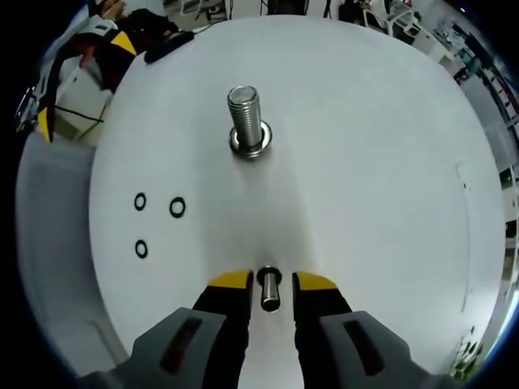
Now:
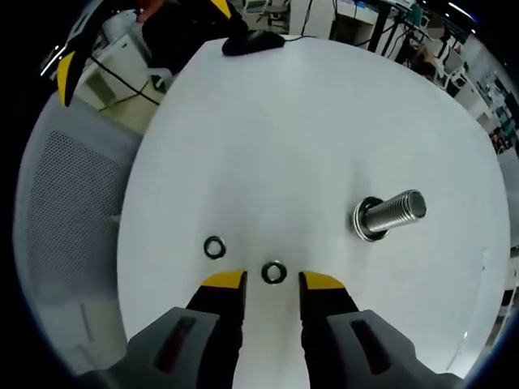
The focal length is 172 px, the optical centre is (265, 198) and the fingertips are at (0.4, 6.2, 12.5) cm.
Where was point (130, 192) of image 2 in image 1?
[94, 205]
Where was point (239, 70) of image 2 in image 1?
[161, 72]
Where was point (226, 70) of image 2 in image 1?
[151, 76]
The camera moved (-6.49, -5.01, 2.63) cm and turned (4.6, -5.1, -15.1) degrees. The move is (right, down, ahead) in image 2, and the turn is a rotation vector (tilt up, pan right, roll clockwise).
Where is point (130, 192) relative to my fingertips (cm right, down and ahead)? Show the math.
In image 1: (94, 205)
Lens distortion: too large to triangulate
Depth by eye ≈ 14.8 cm
Right of the camera ≈ -15.1 cm
Down from the camera ≈ -0.6 cm
Offset = (right, down, depth) − fingertips = (-15.1, -0.6, 14.8) − (0.4, 6.2, 12.5) = (-15.5, -6.8, 2.3) cm
Would closing now pinch that exact spot? no
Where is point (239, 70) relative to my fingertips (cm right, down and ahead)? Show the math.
In image 1: (161, 72)
Lens distortion: too large to triangulate
Depth by eye ≈ 19.4 cm
Right of the camera ≈ -3.7 cm
Down from the camera ≈ -18.3 cm
Offset = (right, down, depth) − fingertips = (-3.7, -18.3, 19.4) − (0.4, 6.2, 12.5) = (-4.1, -24.5, 6.9) cm
Would closing now pinch that exact spot? no
